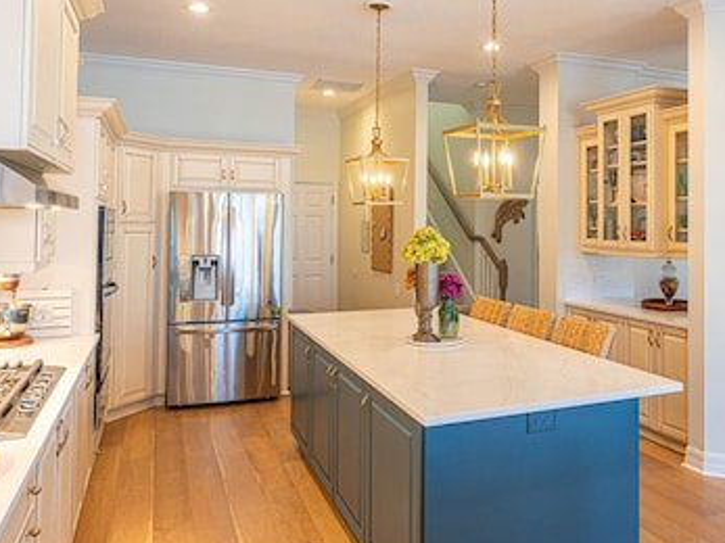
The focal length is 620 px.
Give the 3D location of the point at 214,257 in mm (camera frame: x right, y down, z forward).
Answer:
(-1145, -126, 4950)

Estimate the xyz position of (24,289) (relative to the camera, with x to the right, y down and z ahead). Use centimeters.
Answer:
(-180, 8, 349)

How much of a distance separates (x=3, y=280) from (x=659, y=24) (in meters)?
4.12

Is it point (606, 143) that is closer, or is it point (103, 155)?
point (103, 155)

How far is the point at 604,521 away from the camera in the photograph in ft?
7.76

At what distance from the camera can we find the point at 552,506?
2275 mm

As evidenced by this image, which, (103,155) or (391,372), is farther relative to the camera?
(103,155)

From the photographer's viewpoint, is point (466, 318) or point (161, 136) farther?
point (161, 136)

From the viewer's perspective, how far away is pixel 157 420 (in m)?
4.81

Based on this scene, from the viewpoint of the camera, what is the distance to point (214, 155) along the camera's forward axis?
5.10m

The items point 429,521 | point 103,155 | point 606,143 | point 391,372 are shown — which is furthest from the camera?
point 606,143

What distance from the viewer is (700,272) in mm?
3543

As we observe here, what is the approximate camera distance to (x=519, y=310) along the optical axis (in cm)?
370

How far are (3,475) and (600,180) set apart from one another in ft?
13.6

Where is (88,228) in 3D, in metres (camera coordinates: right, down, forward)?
(-1.54, -0.26, 3.63)

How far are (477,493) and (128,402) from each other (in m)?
3.49

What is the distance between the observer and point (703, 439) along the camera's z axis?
11.9 ft

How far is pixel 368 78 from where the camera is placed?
223 inches

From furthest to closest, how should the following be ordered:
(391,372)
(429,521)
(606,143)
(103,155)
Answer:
(606,143) → (103,155) → (391,372) → (429,521)

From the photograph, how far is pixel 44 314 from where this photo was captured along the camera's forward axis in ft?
11.5

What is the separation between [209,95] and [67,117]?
316cm

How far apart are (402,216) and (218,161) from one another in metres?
1.75

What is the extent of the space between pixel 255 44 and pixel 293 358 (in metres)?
2.37
